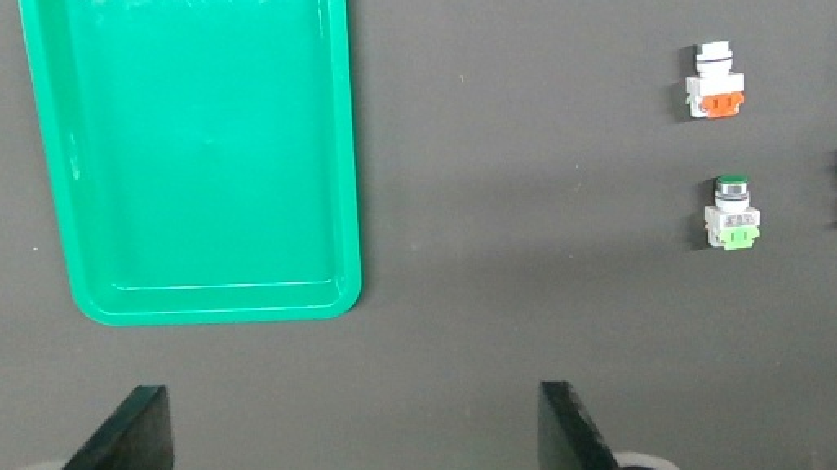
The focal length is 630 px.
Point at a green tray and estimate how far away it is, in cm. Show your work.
Location: (190, 57)
Endpoints: (42, 139), (350, 122)
Apparent span = sqrt((350 - 42)**2 + (139 - 122)**2) = 308 px
True span ~ 26.3 cm
Depth = focal length * true span / apparent span = 630 * 26.3 / 308 = 53.8 cm
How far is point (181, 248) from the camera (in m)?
0.588
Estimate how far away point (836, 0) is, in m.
0.538
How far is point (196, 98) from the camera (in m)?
0.553
